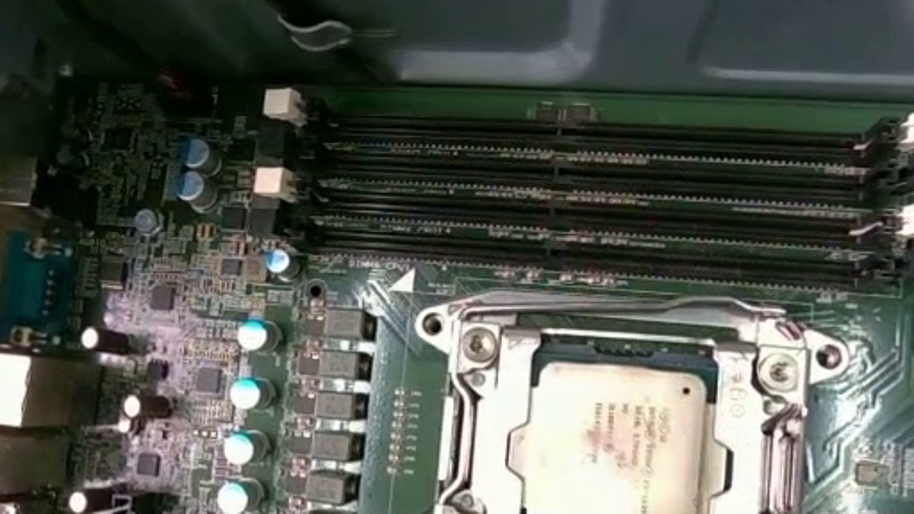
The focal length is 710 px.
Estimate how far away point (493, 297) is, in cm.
17.8
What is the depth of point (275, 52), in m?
0.180
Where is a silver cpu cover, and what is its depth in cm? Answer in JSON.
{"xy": [654, 443], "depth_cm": 16.2}
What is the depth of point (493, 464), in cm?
16.8
